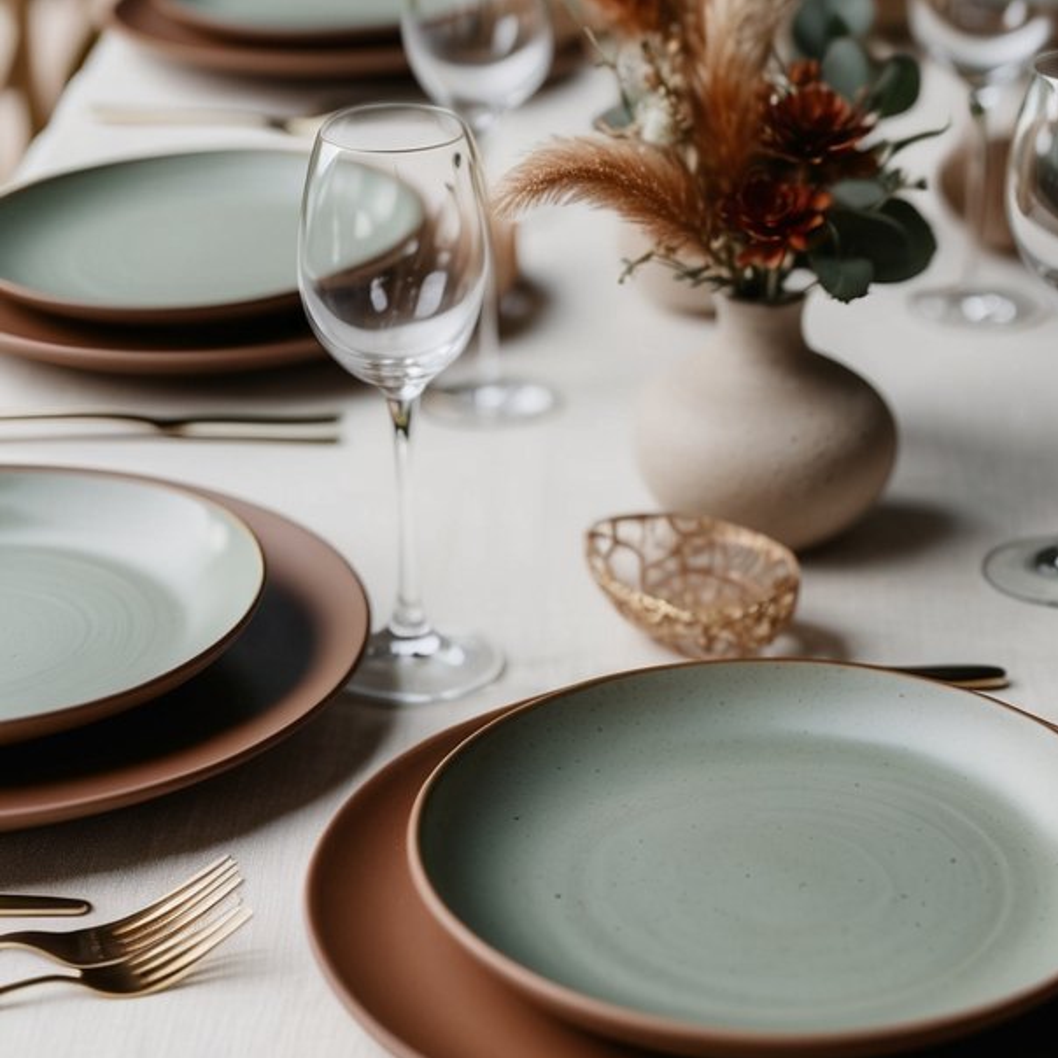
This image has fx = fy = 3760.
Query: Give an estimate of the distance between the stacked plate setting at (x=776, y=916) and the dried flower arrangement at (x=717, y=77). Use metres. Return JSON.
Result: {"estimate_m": 0.36}
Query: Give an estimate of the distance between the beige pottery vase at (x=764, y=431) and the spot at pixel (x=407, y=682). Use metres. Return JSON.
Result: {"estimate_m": 0.20}
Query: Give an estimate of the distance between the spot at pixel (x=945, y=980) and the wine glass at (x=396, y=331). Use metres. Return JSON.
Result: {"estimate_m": 0.35}
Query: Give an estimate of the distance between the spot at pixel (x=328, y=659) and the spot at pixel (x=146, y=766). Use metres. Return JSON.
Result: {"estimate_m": 0.10}
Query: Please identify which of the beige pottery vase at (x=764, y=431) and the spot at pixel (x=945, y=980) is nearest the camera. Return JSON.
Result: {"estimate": "spot at pixel (x=945, y=980)"}
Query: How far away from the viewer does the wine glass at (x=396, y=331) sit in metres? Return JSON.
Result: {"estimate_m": 1.46}
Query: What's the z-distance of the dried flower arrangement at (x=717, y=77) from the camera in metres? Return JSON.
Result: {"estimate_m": 1.51}
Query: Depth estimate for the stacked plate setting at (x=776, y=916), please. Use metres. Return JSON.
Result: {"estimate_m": 1.30}
